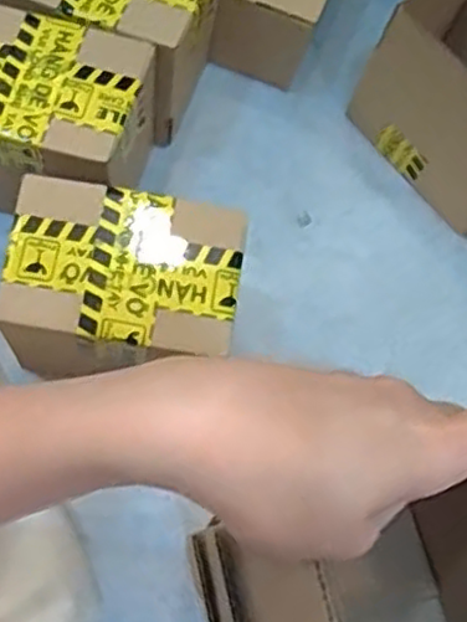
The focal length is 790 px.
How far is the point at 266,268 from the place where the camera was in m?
0.682

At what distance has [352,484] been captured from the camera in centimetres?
24.6

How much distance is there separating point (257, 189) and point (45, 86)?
0.234 metres

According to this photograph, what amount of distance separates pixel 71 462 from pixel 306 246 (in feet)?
1.539

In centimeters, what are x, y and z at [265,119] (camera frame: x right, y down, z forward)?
(2.8, -17.6, 72.4)

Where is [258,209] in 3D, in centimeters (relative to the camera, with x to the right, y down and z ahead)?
(2.1, -9.0, 69.6)

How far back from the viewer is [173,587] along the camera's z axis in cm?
59.2

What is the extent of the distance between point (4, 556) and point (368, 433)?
36.2 cm

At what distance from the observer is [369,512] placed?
0.252m

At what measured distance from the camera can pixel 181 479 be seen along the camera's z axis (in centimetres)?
24.2

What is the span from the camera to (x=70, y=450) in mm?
246

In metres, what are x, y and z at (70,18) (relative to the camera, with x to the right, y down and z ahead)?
(-0.118, -0.213, 0.550)

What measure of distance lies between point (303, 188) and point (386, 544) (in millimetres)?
369

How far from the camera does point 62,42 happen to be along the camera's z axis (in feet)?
1.782

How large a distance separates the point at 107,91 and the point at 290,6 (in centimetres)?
18.9

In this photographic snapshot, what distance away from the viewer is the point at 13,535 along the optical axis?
1.777 ft

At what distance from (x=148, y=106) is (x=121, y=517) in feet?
1.015

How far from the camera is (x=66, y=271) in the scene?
1.631 feet
